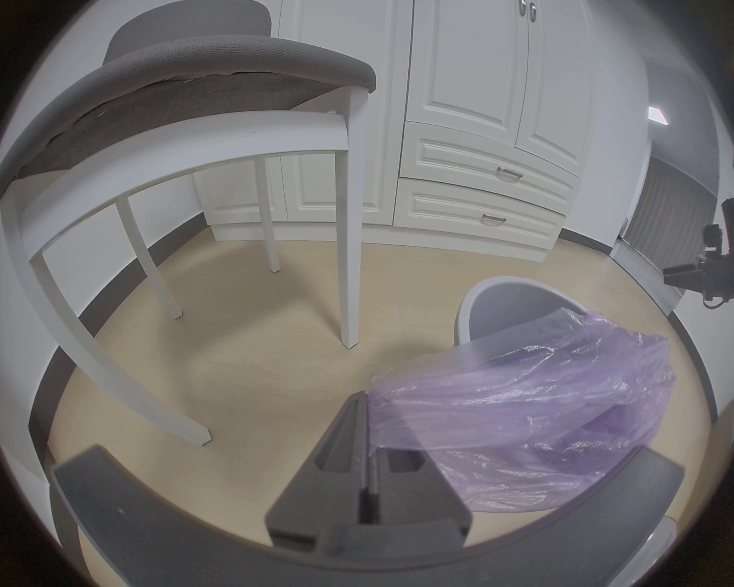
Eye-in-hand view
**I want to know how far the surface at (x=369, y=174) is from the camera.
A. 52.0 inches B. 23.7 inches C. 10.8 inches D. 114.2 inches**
B.

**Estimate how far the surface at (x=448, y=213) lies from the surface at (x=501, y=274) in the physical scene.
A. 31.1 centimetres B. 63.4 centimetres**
A.

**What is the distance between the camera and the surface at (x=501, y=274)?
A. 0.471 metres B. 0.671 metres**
B.

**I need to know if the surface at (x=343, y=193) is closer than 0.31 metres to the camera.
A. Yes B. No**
A.

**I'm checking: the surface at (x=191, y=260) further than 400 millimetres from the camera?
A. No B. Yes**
B.

